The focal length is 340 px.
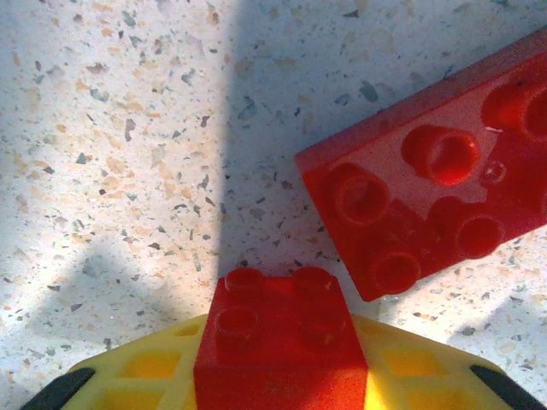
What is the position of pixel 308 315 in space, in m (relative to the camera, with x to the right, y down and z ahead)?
(0.007, 0.022, 0.069)

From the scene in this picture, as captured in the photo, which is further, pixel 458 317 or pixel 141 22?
pixel 458 317

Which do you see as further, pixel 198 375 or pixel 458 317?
pixel 458 317

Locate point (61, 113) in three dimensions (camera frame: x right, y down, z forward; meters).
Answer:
(-0.048, -0.021, 0.074)

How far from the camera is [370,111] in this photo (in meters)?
0.075

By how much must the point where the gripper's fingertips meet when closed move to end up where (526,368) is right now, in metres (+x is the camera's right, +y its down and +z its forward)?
(0.075, 0.014, 0.008)

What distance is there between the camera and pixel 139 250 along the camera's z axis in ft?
0.280

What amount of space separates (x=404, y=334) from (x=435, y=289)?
0.022 metres

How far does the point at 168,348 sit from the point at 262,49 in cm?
6.7

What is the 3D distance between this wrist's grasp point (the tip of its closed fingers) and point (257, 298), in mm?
21

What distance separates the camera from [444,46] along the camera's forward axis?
0.232ft

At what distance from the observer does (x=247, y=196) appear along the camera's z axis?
0.267 feet

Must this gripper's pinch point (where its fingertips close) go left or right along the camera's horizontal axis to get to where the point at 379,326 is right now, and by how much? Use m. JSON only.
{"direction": "right", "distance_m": 0.024}

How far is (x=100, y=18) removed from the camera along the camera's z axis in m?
0.068

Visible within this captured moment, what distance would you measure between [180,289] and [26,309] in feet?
0.142

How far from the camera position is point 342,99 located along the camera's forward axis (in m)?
0.074

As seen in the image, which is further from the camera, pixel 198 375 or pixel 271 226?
pixel 271 226

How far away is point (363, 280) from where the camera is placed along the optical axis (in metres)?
0.067

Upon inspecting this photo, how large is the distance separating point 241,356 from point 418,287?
5.3 cm

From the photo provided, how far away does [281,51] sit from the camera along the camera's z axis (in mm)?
71

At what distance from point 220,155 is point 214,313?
36mm

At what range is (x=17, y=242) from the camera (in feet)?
0.276

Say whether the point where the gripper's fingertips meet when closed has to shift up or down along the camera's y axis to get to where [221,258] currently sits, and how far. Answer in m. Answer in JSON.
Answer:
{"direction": "up", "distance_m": 0.022}

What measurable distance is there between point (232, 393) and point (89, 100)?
0.068 m

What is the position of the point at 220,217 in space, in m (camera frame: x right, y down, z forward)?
(-0.013, 0.002, 0.083)
